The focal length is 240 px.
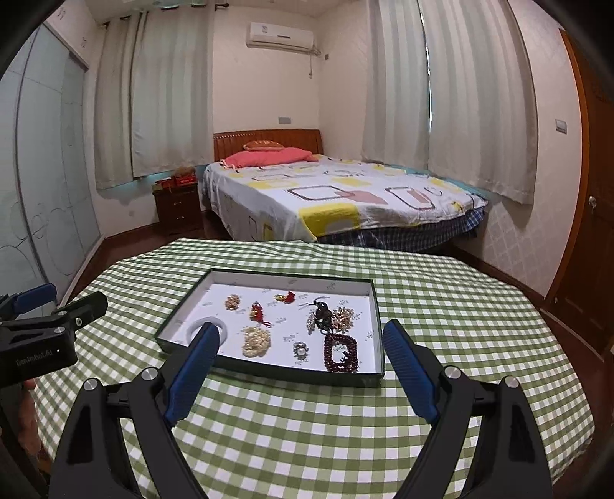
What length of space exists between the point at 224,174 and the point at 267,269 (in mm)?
1463

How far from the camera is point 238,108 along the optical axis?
7.203 ft

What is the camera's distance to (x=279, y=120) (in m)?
2.49

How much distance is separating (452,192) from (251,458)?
5.232 feet

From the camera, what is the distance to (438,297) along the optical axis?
0.42 m

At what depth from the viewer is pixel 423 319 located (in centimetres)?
36.9

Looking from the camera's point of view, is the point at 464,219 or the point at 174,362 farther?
the point at 464,219

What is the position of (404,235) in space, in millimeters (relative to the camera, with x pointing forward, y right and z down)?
(920, 445, -115)

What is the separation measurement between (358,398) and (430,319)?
20.8 centimetres

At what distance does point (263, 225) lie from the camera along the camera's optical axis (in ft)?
3.00

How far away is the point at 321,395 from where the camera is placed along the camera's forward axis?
0.851 feet

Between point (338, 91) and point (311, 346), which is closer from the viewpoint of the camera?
point (311, 346)

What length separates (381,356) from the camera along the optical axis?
275 mm

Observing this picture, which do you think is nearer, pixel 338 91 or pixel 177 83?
pixel 177 83

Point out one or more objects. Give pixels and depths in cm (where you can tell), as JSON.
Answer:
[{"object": "pale jade bangle", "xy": [222, 336]}, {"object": "red-and-gold charm", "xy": [258, 311], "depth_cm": 39.3}, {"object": "dark red bead bracelet", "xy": [340, 352]}, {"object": "ring", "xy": [300, 350]}, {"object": "green-and-white checked cloth", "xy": [441, 299], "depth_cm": 41.1}, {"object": "shallow dark-green tray", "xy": [269, 369], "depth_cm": 26.7}]

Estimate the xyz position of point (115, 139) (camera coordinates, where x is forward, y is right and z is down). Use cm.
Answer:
(157.4, -185.3, -124.7)

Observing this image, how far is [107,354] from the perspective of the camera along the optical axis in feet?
0.93

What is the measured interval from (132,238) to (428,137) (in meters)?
2.98
